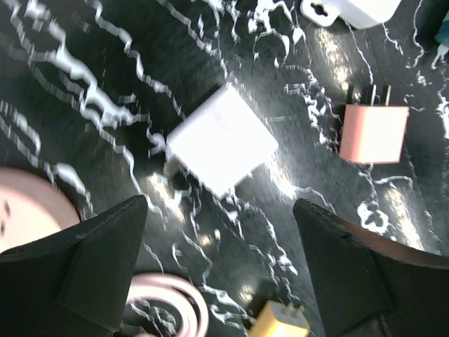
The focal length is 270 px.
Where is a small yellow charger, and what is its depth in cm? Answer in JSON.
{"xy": [278, 319], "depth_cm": 24.4}
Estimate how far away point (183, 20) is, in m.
0.181
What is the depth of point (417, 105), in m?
0.229
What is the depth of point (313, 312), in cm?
28.1
